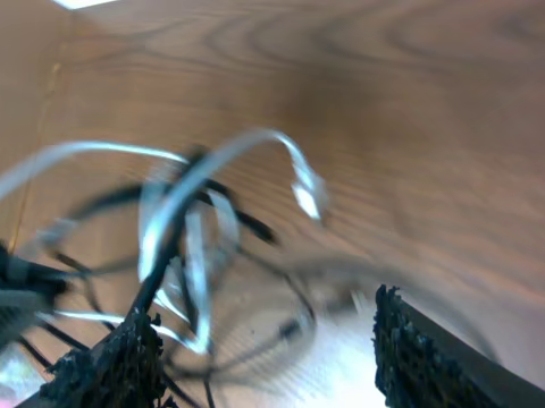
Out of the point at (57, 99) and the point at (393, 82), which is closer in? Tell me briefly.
The point at (393, 82) is nearer the lens.
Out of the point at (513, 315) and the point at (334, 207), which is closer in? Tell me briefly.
The point at (513, 315) is nearer the lens.
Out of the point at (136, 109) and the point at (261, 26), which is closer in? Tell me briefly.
The point at (261, 26) is nearer the lens.
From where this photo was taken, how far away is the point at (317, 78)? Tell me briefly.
The camera is 45 centimeters from the point at (317, 78).
